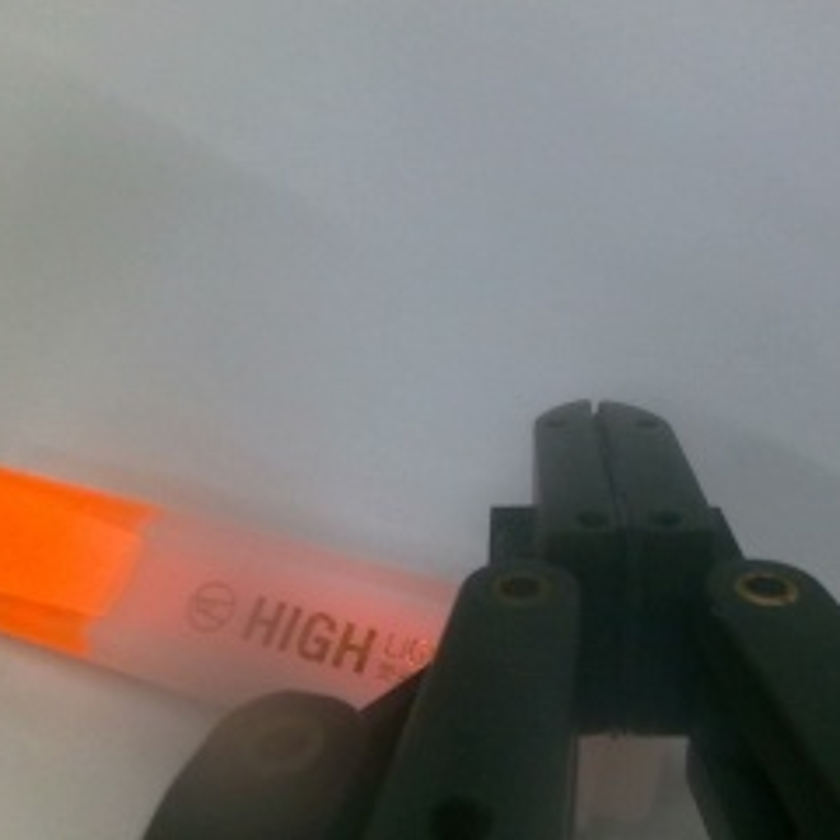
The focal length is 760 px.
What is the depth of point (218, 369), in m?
0.142
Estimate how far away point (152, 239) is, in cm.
16.0
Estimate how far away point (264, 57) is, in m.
0.185
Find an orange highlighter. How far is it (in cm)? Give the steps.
Pixel: (232, 614)
Endpoints: (144, 676), (183, 517)
Apparent size = √((183 − 144)² + (676 − 517)²) = 164 px
Physical size ≈ 2.3 cm
Distance from the camera = focal length × physical size / apparent size = 760 × 2.3 / 164 = 10.7 cm
